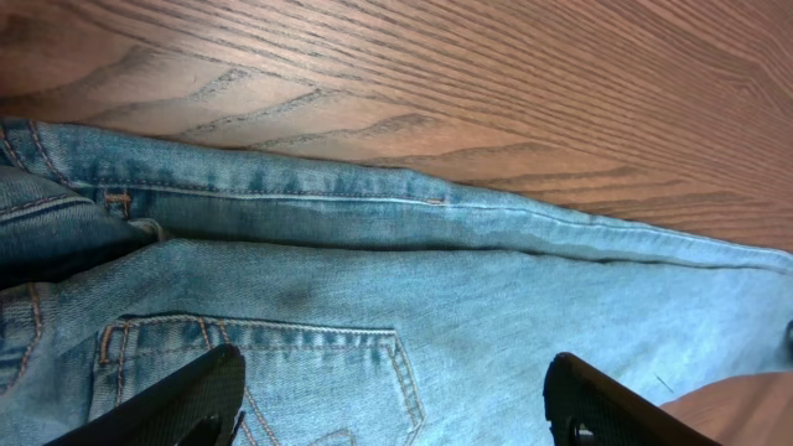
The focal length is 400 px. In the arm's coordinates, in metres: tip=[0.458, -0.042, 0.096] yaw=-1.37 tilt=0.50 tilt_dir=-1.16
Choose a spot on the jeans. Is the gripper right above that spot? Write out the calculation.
Jeans: pixel (398, 286)
Spot straight below the gripper: (288, 228)
Error right in the picture: about 0.050 m
Error up in the picture: about -0.039 m
Picture right, in the arm's axes = (cos(yaw), sin(yaw)) = (cos(-1.37), sin(-1.37)) = (0.199, -0.980)
Picture up, in the arm's axes = (-sin(yaw), cos(yaw)) = (0.980, 0.199)
Move = error right * picture right + error up * picture up = 0.050 * (0.199, -0.980) + (-0.039) * (0.980, 0.199) = (-0.028, -0.057) m
New position = tip + move = (0.458, -0.042) + (-0.028, -0.057) = (0.430, -0.099) m
Distance to move = sqrt((-0.028)^2 + (-0.057)^2) = 0.064 m
Lined up (within 0.02 m)? 0.064 >= 0.02, so no
